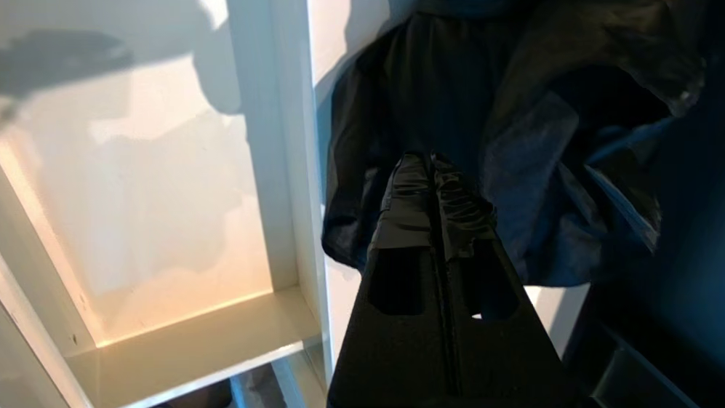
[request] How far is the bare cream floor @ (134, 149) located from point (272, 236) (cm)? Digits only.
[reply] 13.6
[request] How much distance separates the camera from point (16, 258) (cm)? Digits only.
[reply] 28.7
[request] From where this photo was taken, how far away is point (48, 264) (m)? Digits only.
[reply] 0.340
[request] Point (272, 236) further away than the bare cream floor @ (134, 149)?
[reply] yes
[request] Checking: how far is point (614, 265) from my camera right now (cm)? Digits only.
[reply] 20.8
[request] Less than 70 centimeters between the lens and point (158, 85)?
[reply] yes
